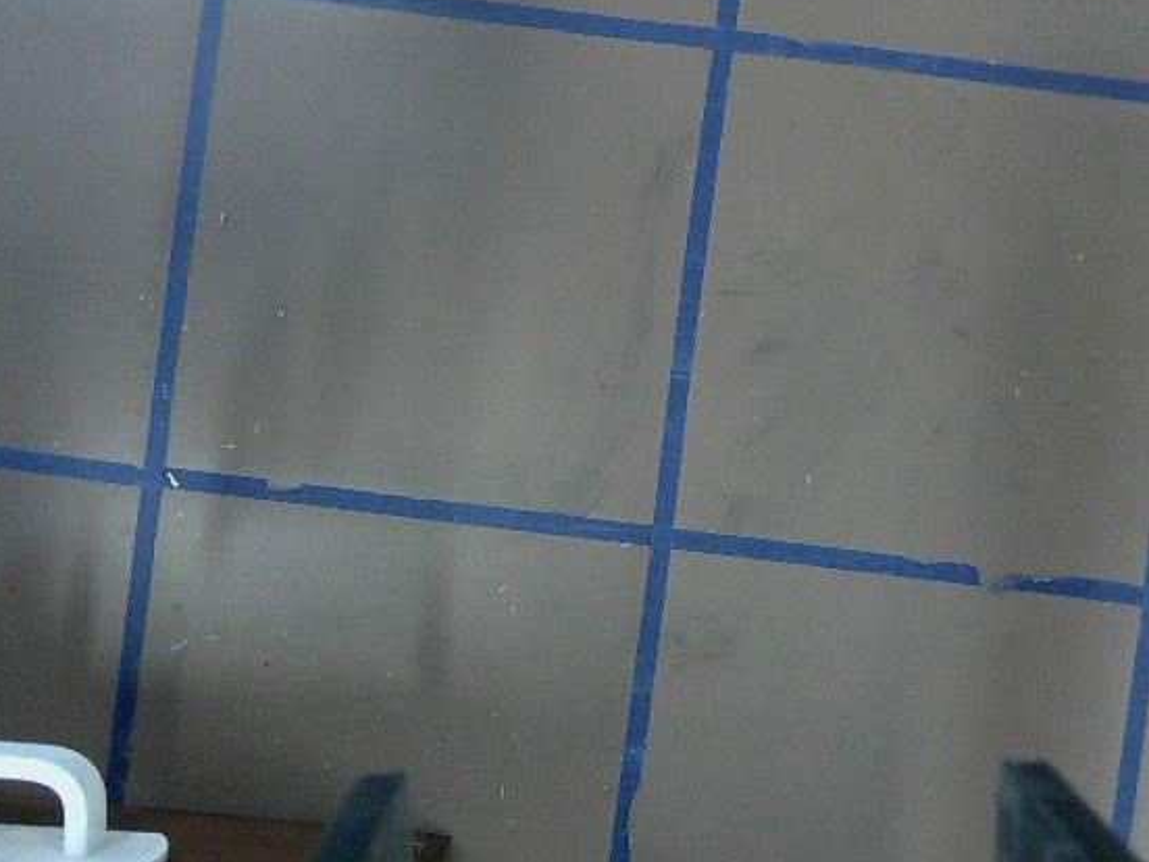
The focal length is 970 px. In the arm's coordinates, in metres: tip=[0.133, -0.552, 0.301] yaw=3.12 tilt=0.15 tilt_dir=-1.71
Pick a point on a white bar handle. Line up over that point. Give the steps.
White bar handle: at (59, 767)
Where the gripper would land: (646, 588)
Error right in the picture ≈ -0.207 m
Error up in the picture ≈ -0.042 m
Picture right, in the arm's axes = (cos(yaw), sin(yaw)) = (cos(3.12), sin(3.12)) = (-1.000, 0.022)
Picture up, in the arm's axes = (-sin(yaw), cos(yaw)) = (-0.022, -1.000)
Move = error right × picture right + error up × picture up = -0.207 × (-1.000, 0.022) + (-0.042) × (-0.022, -1.000) = (0.208, 0.037) m
New position = tip + move = (0.133, -0.552) + (0.208, 0.037) = (0.341, -0.515) m
Distance to move = √(0.208² + 0.037²) = 0.211 m
Lined up before moving (within 0.02 m)? 0.211 ≥ 0.02, so no
